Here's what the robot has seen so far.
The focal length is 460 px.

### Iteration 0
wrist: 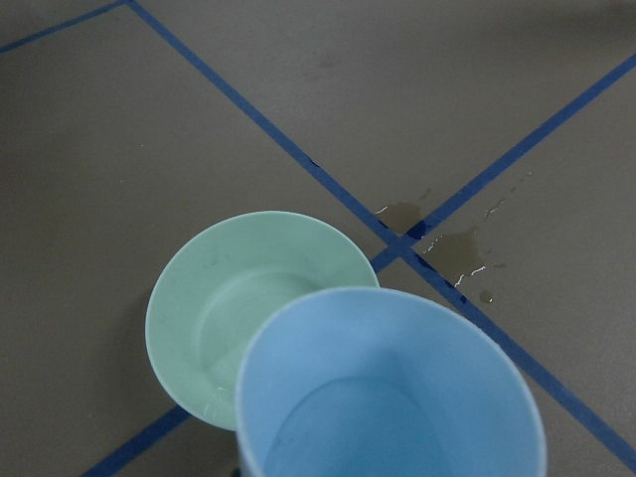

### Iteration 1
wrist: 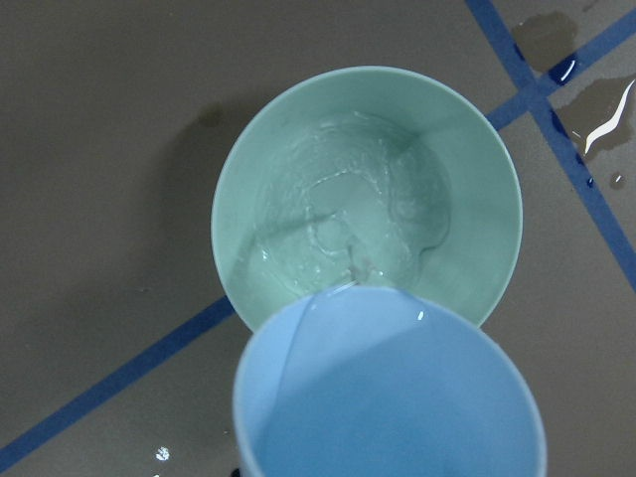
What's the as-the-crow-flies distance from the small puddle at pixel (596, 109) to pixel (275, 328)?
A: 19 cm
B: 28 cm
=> A: 19 cm
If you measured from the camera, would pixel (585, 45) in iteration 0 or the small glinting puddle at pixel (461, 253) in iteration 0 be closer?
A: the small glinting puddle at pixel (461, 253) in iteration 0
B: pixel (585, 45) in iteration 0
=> A: the small glinting puddle at pixel (461, 253) in iteration 0
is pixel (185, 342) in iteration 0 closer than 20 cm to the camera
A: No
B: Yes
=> A: No
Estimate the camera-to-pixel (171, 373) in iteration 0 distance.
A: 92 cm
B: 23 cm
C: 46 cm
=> B: 23 cm
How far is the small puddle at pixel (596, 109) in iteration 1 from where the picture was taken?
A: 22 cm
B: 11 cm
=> A: 22 cm
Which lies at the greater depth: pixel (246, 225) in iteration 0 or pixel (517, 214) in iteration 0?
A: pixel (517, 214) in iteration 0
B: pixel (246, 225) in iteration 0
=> A: pixel (517, 214) in iteration 0
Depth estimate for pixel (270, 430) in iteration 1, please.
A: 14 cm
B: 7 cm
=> A: 14 cm
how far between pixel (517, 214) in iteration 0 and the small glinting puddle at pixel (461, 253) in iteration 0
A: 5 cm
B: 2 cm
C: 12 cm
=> A: 5 cm
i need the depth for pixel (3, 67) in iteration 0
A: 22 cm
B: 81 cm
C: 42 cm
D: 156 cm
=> C: 42 cm
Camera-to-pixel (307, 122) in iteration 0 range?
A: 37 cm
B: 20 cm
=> A: 37 cm
